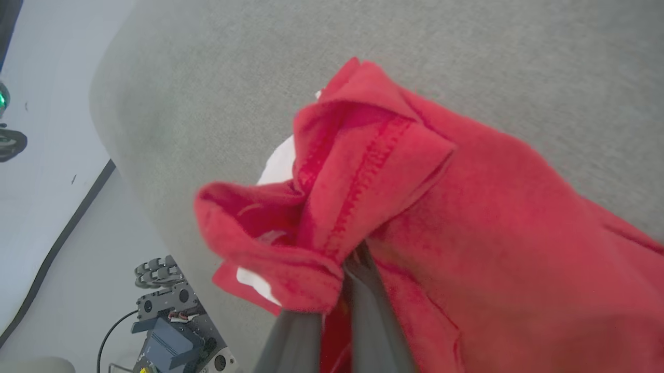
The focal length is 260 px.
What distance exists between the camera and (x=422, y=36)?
0.176 meters

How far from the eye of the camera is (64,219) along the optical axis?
101.0cm

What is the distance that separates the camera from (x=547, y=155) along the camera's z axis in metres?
0.135

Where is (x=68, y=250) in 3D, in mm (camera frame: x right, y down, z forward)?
(-1073, 259, 1001)

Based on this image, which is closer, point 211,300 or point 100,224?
point 211,300

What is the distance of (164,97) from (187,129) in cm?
6.6

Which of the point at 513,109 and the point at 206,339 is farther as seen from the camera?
the point at 206,339

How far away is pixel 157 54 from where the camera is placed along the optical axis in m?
0.310

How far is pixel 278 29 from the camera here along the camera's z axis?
22.9 centimetres

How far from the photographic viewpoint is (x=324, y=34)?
20.7 cm

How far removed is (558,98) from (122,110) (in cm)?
44.6

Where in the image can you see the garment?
(467, 207)

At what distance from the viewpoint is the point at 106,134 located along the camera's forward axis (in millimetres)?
339

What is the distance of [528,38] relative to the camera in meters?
0.152

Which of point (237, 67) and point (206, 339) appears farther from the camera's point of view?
point (206, 339)

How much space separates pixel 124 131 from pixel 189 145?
14.0 centimetres

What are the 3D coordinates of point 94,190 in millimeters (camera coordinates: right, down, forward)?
(-954, 15, 1003)

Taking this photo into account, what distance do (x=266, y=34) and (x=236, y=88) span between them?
5.6 centimetres
